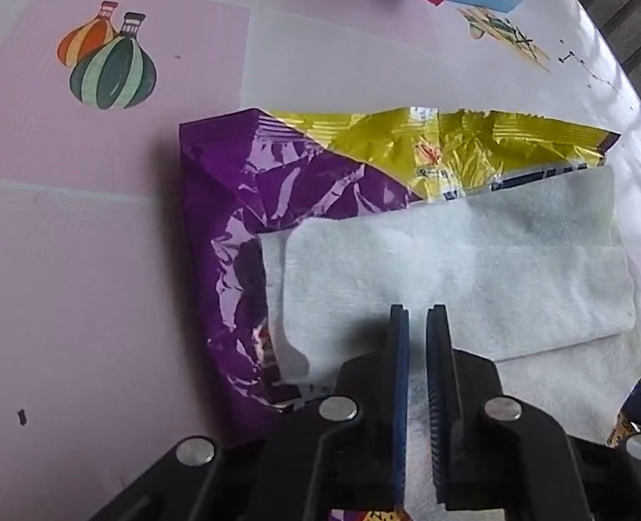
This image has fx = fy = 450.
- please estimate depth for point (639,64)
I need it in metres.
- Roughly 0.838 m.
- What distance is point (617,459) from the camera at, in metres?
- The depth is 0.059 m.
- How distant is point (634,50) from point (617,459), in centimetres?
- Straight line: 120.9 cm.
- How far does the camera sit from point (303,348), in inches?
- 4.5 in, roughly.
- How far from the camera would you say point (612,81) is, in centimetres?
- The camera is 29.0 cm from point (612,81).
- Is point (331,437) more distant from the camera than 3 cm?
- Yes
